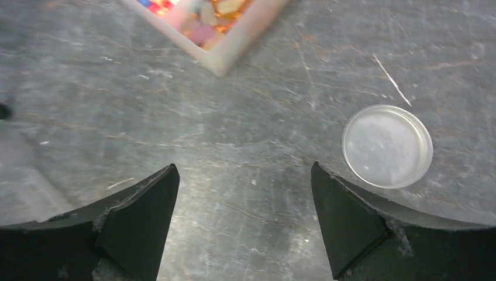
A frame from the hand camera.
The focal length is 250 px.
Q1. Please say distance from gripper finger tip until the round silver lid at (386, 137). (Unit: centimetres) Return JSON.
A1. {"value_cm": 18.8}

